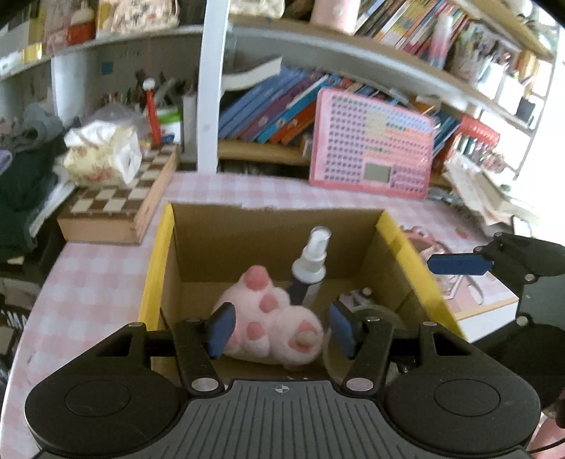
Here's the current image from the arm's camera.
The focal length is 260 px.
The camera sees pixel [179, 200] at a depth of 44.0 centimetres.
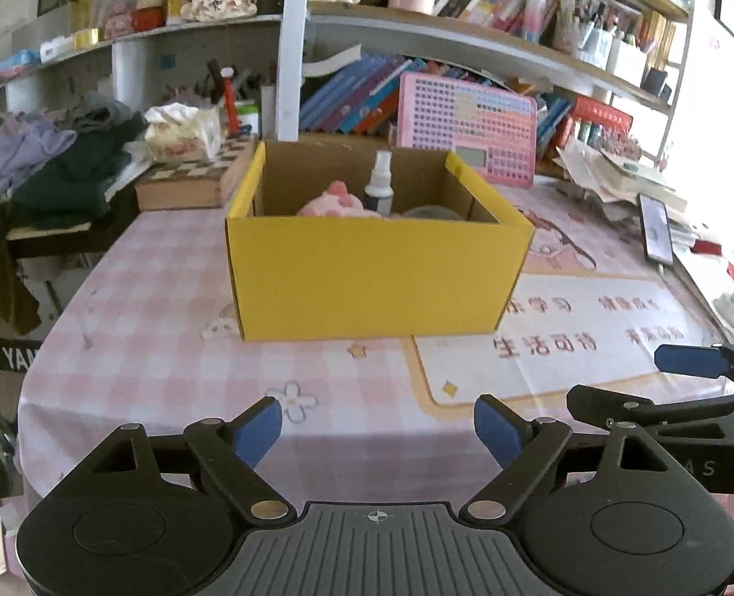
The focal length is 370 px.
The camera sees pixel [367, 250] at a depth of 26.8 centimetres.
